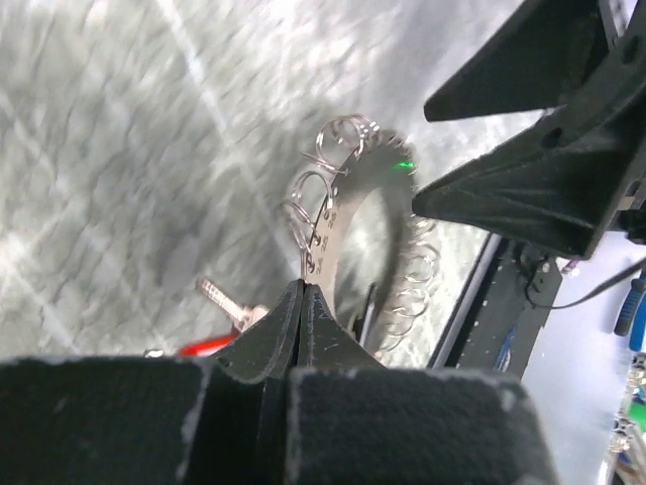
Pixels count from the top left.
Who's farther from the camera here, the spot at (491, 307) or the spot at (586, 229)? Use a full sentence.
From the camera's viewpoint, the farther of the spot at (491, 307) and the spot at (586, 229) is the spot at (491, 307).
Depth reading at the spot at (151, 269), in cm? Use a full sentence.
Along the camera's viewing axis, the spot at (151, 269) is 17.5 cm out.
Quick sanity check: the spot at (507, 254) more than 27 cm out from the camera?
yes
